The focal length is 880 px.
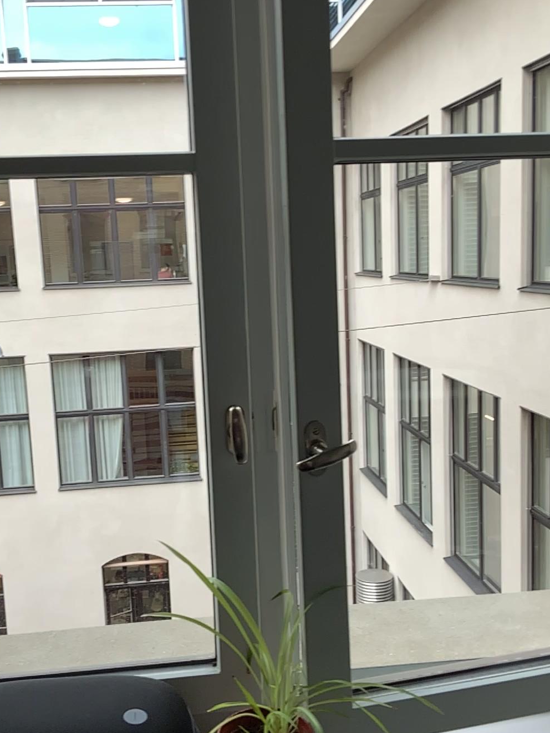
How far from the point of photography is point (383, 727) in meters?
1.14

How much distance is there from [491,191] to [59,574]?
192 centimetres

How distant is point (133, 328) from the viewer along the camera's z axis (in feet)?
7.72

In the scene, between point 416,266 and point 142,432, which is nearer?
point 142,432

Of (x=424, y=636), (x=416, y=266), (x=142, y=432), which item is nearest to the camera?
(x=424, y=636)

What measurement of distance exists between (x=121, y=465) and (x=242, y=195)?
1.63m

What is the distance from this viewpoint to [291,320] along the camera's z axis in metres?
1.05

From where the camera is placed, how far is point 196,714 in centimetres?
121

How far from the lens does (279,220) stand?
1.13 metres

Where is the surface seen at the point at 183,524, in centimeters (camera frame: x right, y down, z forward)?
(-28, 48, 268)

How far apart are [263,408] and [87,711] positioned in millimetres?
438

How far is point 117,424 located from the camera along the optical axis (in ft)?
8.66

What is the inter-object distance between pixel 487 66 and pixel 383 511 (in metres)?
1.54

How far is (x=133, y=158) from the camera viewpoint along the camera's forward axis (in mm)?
1174

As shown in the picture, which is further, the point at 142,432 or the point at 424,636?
the point at 142,432

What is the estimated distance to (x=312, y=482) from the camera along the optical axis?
3.52 feet

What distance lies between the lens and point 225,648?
1.19 m

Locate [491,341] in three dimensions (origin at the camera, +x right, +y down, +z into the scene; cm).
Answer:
(75, -9, 306)

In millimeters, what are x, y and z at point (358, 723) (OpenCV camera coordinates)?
(109, 465, 1148)

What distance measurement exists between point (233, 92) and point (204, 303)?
27cm

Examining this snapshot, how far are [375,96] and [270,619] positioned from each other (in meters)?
2.85

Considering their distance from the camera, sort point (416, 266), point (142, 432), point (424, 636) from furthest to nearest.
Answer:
point (416, 266)
point (142, 432)
point (424, 636)
